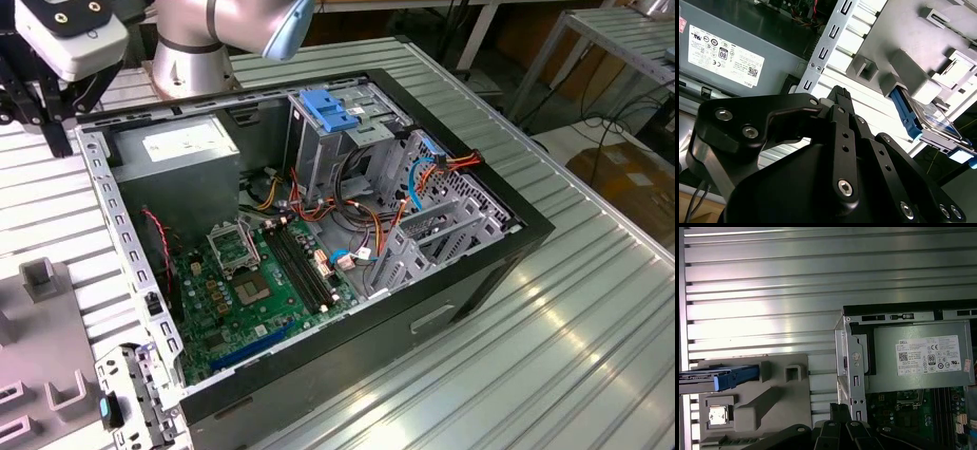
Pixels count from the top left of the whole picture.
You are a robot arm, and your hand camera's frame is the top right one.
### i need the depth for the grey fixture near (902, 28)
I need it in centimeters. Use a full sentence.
The grey fixture near (902, 28) sits 31.2 cm from the camera.

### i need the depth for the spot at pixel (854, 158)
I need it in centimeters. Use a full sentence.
The spot at pixel (854, 158) sits 8.2 cm from the camera.

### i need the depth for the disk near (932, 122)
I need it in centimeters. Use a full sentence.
The disk near (932, 122) sits 27.1 cm from the camera.

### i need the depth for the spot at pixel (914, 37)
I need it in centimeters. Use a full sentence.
The spot at pixel (914, 37) sits 31.9 cm from the camera.

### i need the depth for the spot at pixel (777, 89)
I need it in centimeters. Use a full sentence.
The spot at pixel (777, 89) sits 21.6 cm from the camera.

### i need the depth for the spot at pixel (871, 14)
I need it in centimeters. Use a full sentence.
The spot at pixel (871, 14) sits 30.8 cm from the camera.

